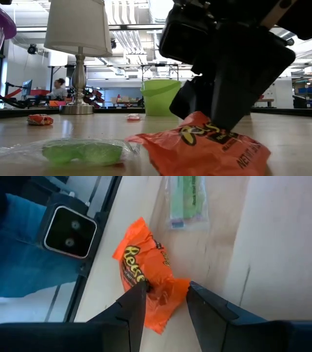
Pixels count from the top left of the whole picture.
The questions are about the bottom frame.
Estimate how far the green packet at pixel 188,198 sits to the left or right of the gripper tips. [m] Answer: From here, 0.016 m right.
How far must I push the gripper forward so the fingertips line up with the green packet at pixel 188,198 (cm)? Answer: Roughly 4.5 cm ahead of the tips.
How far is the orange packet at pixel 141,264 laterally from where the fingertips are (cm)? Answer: About 2.0 cm left, I think.
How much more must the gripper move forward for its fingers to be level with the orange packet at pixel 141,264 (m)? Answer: 0.008 m.
